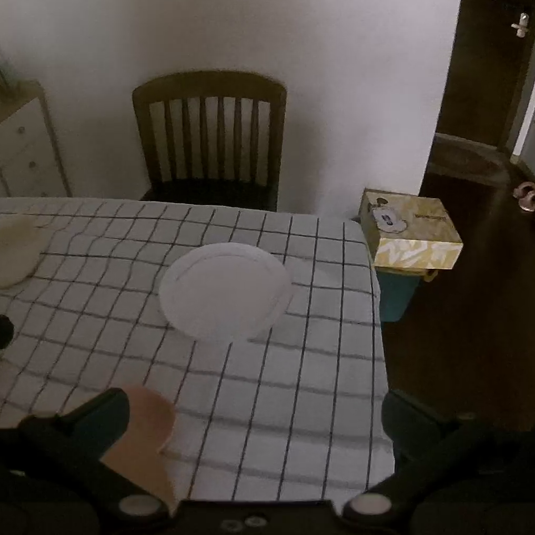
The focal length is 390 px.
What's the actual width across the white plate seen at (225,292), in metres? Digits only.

0.162

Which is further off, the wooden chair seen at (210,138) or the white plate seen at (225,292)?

wooden chair

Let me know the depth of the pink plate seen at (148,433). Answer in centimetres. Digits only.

32.8

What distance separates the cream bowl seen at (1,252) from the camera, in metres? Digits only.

0.479

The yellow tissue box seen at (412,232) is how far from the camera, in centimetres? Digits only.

108.7

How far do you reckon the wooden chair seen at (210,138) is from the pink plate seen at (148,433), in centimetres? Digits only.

104.4

